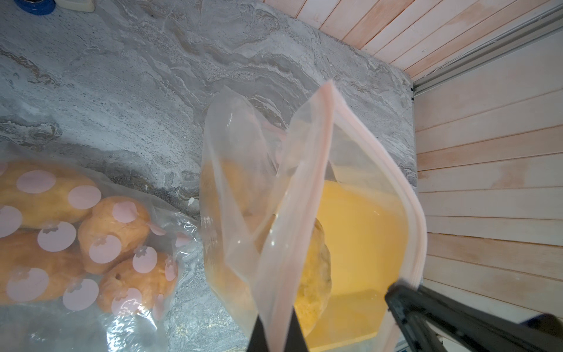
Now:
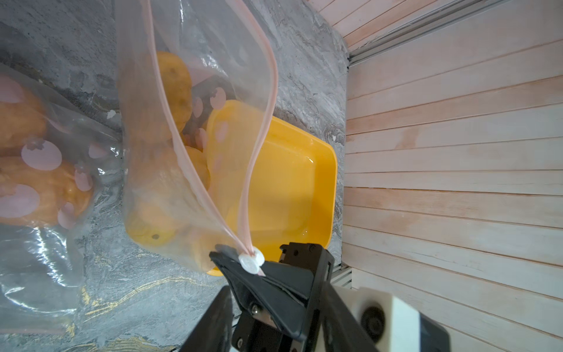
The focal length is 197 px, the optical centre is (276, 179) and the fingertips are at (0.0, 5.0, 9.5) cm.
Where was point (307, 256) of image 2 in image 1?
out of view
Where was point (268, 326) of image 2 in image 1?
out of view
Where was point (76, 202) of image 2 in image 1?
[165, 291]
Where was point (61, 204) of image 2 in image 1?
[155, 297]
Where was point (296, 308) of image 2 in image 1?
out of view
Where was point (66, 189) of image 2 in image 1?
[159, 283]
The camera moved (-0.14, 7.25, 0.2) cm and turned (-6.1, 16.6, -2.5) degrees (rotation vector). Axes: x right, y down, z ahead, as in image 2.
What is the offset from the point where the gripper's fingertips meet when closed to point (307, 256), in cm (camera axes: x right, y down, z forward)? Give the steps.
In image 1: out of view, so can't triangulate
Depth by eye ≈ 18.6 cm
Right of the camera ≈ 3.0 cm
Down from the camera ≈ 6.8 cm
From the fingertips = (right, down, depth) - fingertips = (3.0, 6.8, 18.6) - (0.0, 5.0, 9.5) = (3.0, 1.8, 9.1) cm
Is that point where the fingertips would close? no
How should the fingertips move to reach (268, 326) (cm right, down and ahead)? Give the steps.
In image 1: out of view, so can't triangulate
Depth by eye ≈ 16.0 cm
Right of the camera ≈ -0.6 cm
Down from the camera ≈ 11.1 cm
From the fingertips = (right, down, depth) - fingertips = (-0.6, 11.1, 16.0) - (0.0, 5.0, 9.5) = (-0.6, 6.1, 6.5) cm
Is that point where the fingertips would close? no
